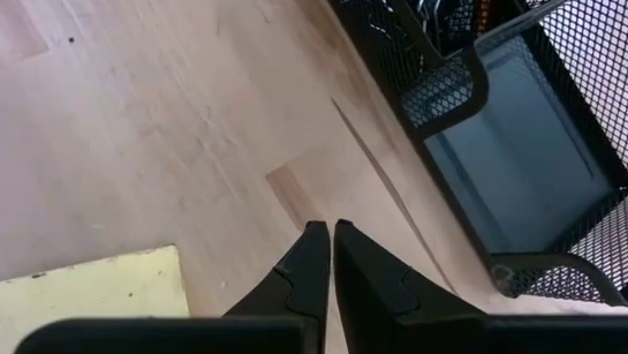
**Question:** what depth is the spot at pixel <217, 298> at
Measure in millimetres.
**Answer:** 135mm

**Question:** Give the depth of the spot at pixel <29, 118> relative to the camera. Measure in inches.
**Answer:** 5.0in

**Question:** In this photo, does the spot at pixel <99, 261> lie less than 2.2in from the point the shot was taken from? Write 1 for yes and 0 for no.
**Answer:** 0

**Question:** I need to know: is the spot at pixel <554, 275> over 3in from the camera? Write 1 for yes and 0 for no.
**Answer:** 1

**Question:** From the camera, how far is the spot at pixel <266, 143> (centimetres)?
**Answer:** 15.3cm

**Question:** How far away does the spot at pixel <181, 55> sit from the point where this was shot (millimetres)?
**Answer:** 149mm

